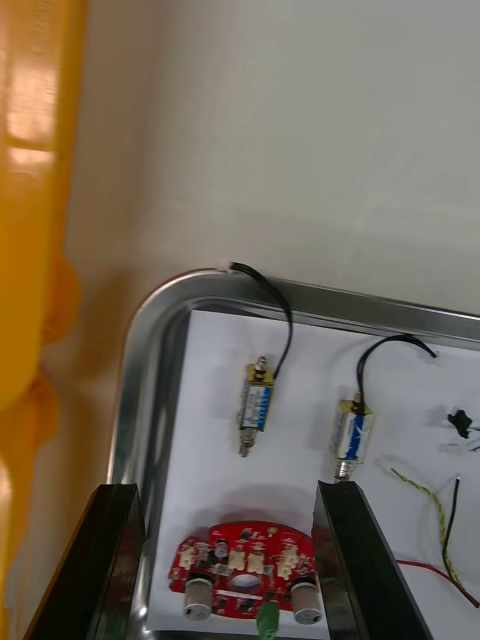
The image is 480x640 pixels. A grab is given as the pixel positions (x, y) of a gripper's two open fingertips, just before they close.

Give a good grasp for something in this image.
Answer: [[217, 403], [284, 410]]

